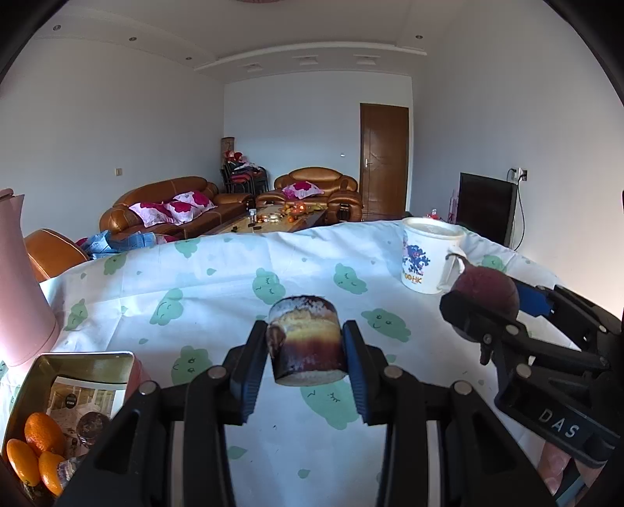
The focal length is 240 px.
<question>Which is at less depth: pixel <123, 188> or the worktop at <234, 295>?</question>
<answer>the worktop at <234, 295></answer>
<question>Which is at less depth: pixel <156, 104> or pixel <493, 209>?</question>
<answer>pixel <493, 209></answer>
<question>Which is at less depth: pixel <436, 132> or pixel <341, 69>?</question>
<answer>pixel <436, 132></answer>
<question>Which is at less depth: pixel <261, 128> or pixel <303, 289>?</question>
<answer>pixel <303, 289></answer>
